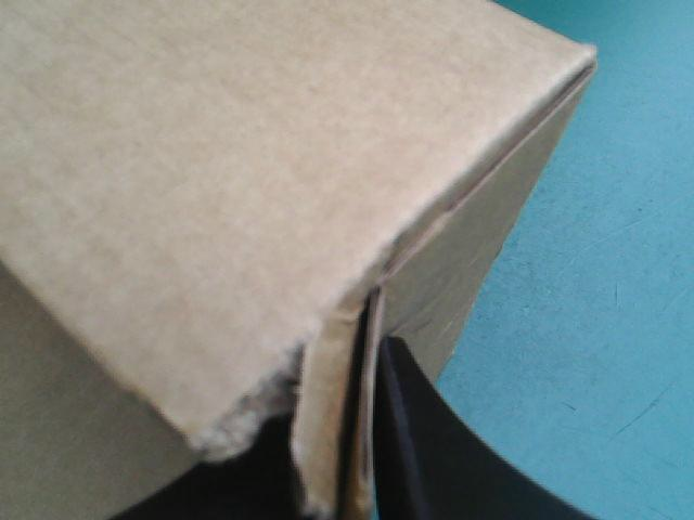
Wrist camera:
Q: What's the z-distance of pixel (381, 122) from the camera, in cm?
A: About 10.9 cm.
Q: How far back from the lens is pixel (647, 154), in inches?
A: About 12.6 in.
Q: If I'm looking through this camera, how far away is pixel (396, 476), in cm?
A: About 7.5 cm.
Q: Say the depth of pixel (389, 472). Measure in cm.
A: About 8.2 cm.
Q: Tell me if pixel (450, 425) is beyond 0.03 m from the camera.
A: Yes.
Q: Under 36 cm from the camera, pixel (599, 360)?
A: Yes.
